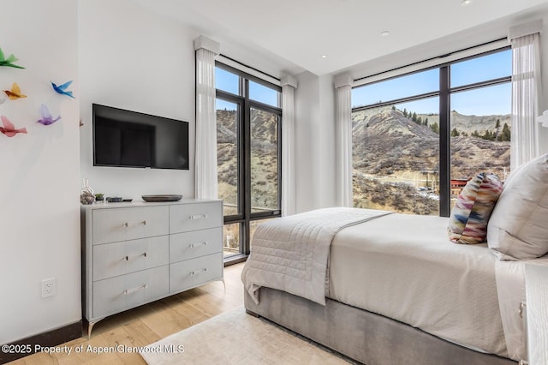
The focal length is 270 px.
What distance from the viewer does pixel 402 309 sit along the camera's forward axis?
1293mm

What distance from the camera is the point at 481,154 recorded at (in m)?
3.21

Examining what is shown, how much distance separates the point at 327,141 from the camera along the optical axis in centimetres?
416

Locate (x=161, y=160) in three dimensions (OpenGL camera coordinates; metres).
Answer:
(-1.07, 0.21, -2.57)

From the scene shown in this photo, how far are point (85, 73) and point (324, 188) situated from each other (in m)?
3.10

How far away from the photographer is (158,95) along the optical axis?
8.91 ft

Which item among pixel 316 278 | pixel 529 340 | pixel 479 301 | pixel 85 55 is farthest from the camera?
pixel 85 55

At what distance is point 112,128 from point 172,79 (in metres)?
0.89

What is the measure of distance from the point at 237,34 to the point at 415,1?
1824mm

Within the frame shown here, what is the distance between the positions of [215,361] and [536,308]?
1526mm

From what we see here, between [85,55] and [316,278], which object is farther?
[85,55]

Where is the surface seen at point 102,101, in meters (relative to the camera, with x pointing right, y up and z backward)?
(-1.47, 0.69, -2.33)

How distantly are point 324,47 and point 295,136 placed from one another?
1500 mm

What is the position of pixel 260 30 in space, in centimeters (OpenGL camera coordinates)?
(-13, 150, -267)

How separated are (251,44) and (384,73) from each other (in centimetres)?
191

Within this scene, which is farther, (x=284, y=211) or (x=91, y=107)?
(x=284, y=211)

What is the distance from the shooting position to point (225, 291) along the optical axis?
257 cm

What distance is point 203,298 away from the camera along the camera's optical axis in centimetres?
241

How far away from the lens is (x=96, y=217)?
5.90 ft

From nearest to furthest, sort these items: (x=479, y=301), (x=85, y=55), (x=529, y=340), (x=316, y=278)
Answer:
(x=529, y=340) < (x=479, y=301) < (x=316, y=278) < (x=85, y=55)

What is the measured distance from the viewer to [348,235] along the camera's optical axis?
5.17ft

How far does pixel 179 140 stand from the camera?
2.74 metres
